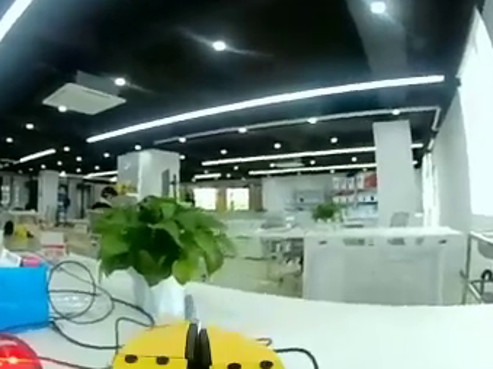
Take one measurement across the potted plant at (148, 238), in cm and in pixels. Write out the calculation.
True size ≈ 26.3 cm
Endpoints: (111, 208), (196, 276)
Size in pixels = √((196 - 111)² + (276 - 208)²) = 109 px
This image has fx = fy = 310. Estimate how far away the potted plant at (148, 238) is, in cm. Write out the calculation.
Depth = focal length · true size / size in pixels = 310 · 26.3 / 109 = 74.8 cm
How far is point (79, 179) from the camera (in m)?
4.70
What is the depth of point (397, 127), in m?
4.48
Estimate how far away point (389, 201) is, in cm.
435.7
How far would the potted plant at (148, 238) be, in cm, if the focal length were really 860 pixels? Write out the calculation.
Depth = focal length · true size / size in pixels = 860 · 26.3 / 109 = 207.5 cm
